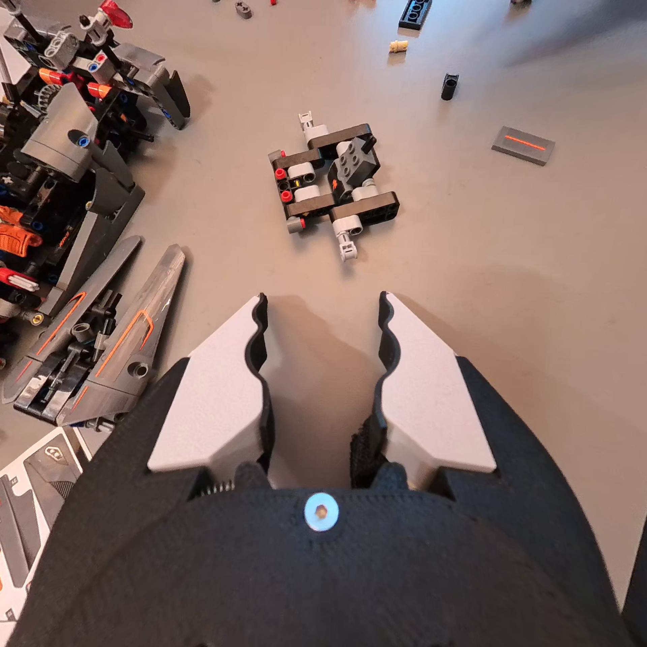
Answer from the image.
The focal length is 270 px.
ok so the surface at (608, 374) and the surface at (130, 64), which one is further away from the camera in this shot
surface at (130, 64)
